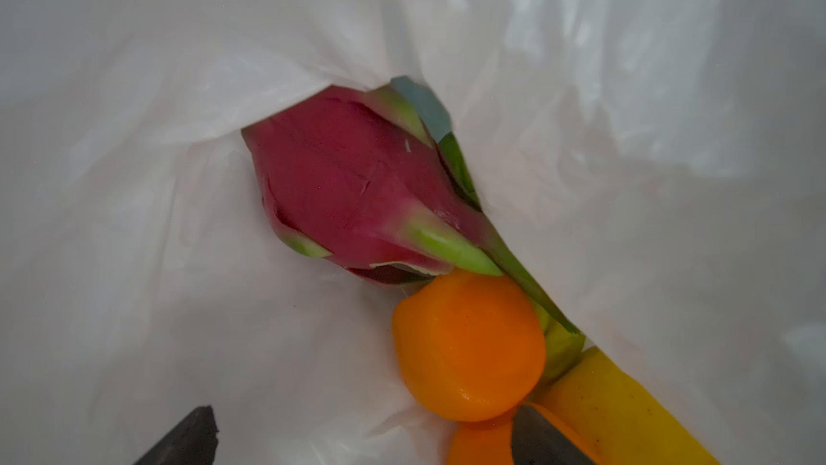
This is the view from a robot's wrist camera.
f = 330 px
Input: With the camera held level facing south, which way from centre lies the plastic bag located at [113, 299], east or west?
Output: east
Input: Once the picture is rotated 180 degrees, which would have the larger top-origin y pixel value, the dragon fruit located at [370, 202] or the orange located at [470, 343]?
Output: the dragon fruit
